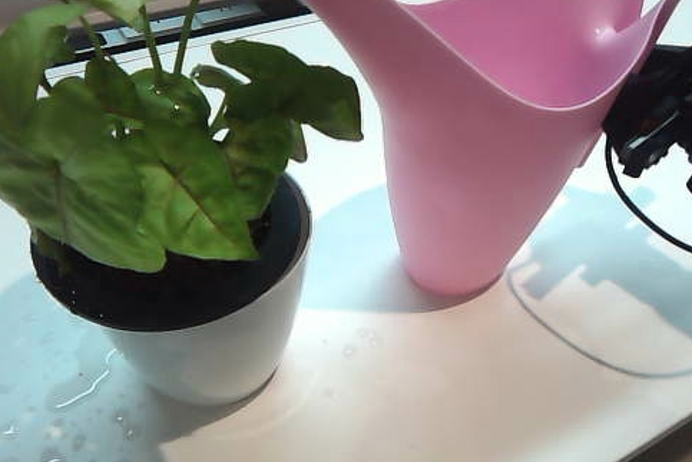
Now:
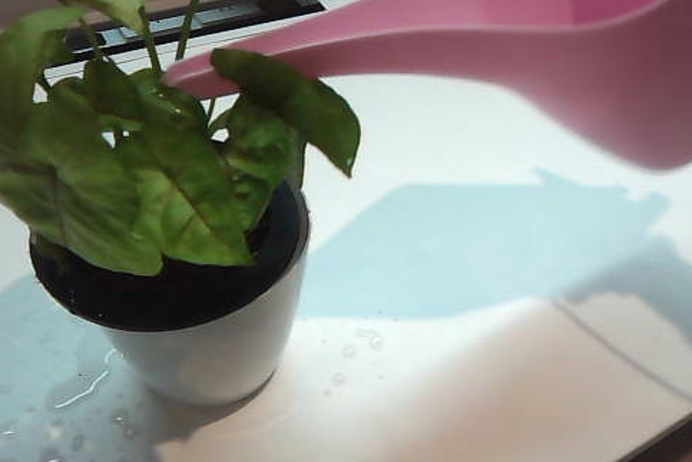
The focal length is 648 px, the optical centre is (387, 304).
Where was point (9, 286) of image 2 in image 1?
[9, 285]
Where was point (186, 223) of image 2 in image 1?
[190, 218]
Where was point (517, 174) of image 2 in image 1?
hidden
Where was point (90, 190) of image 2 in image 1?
[94, 185]
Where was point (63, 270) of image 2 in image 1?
[64, 270]
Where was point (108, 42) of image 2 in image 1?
[109, 42]
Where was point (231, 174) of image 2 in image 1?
[233, 167]
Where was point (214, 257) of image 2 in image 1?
[218, 252]
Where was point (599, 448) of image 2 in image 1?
[600, 448]
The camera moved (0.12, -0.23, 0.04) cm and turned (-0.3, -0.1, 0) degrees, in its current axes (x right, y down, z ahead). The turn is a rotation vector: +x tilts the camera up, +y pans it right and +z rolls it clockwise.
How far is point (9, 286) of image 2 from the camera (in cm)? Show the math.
Same point in image 1: (9, 285)
Lens distortion: small
Corrected for the turn = (9, 285) rotated by (0.3, 0.1, 0) degrees = (10, 282)
Disparity in y = 282 - 286 = -4 px, too small to triangulate
Depth ≈ 45.9 cm
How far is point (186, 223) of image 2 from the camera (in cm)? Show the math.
Same point in image 1: (190, 218)
Lens distortion: small
Corrected for the turn = (190, 218) rotated by (0.3, 0.1, 0) degrees = (191, 215)
Disparity in y = 215 - 223 = -8 px, too small to triangulate
Depth ≈ 23.8 cm
